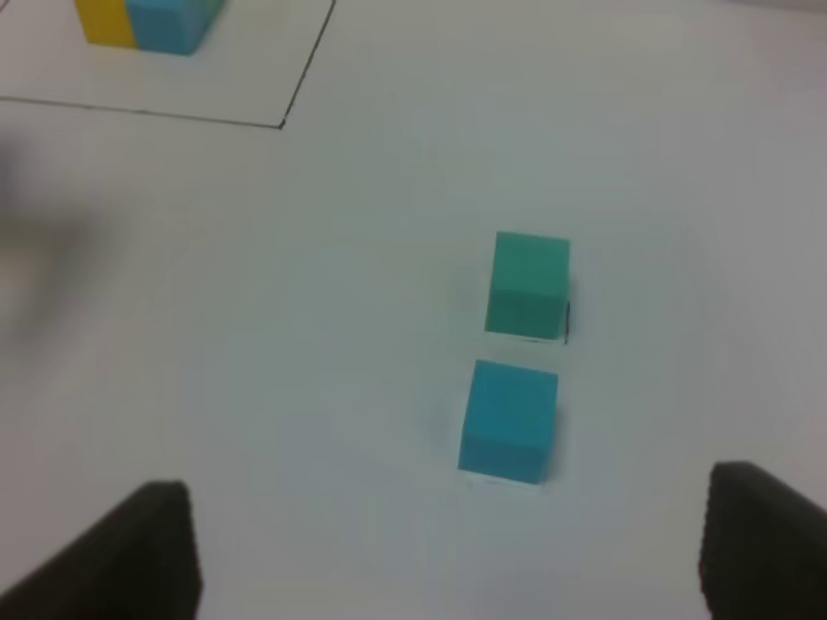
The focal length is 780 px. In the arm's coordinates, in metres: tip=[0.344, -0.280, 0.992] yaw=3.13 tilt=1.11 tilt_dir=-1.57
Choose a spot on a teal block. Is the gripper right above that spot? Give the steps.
Teal block: pixel (527, 284)
Spot straight below the gripper: below the image
Error right in the image ≈ 0.060 m
Error up in the image ≈ 0.222 m
Image right, in the arm's axes = (cos(yaw), sin(yaw)) = (cos(3.13), sin(3.13)) = (-1.000, 0.012)
Image up, in the arm's axes = (-sin(yaw), cos(yaw)) = (-0.012, -1.000)
Move = error right · image right + error up · image up = 0.060 · (-1.000, 0.012) + 0.222 · (-0.012, -1.000) = (-0.063, -0.221) m
Goal = tip + move = (0.344, -0.280) + (-0.063, -0.221) = (0.281, -0.501) m
Distance to move = √((-0.063)² + (-0.221)²) = 0.230 m
Lined up (within 0.02 m)? 0.230 ≥ 0.02, so no
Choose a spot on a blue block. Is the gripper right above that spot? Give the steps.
Blue block: pixel (508, 420)
Spot straight below the gripper: below the image
Error right in the image ≈ 0.043 m
Error up in the image ≈ 0.142 m
Image right, in the arm's axes = (cos(yaw), sin(yaw)) = (cos(3.13), sin(3.13)) = (-1.000, 0.012)
Image up, in the arm's axes = (-sin(yaw), cos(yaw)) = (-0.012, -1.000)
Move = error right · image right + error up · image up = 0.043 · (-1.000, 0.012) + 0.142 · (-0.012, -1.000) = (-0.045, -0.141) m
Goal = tip + move = (0.344, -0.280) + (-0.045, -0.141) = (0.299, -0.421) m
Distance to move = √((-0.045)² + (-0.141)²) = 0.148 m
Lined up (within 0.02 m)? 0.148 ≥ 0.02, so no
